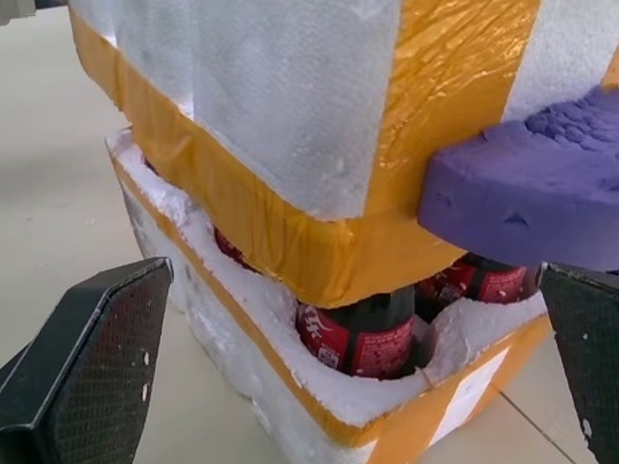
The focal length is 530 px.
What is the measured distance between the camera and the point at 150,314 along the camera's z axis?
8.9 cm

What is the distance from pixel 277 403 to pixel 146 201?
0.428ft

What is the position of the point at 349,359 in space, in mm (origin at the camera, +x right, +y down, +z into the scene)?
(17, 54, 225)

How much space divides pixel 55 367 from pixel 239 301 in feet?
0.602

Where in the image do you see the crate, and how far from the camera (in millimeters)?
(298, 432), 246 millimeters

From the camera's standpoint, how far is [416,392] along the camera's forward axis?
0.724 feet

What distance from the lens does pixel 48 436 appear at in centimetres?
5.6

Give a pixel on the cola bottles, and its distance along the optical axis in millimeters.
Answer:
[373, 332], 219 millimeters

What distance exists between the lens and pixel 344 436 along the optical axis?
210 mm

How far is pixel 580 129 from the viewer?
138 millimetres

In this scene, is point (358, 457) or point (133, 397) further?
point (358, 457)

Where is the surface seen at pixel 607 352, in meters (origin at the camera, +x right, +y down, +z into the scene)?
(0.045, 0.018, 0.081)

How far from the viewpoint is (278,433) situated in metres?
0.270

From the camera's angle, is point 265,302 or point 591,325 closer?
point 591,325

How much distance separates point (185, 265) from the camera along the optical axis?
0.283m

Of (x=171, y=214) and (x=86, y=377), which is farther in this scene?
(x=171, y=214)

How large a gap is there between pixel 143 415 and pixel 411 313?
158 millimetres

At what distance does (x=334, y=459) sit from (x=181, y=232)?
5.21 inches

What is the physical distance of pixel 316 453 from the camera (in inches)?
9.48
